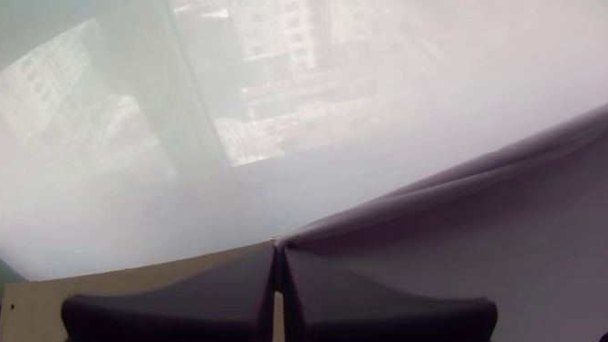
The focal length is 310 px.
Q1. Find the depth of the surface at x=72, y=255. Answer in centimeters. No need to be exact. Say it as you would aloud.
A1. Forty-nine centimetres

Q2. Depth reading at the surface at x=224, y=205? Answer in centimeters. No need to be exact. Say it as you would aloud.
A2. Forty-eight centimetres

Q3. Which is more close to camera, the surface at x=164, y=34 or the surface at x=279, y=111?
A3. The surface at x=164, y=34

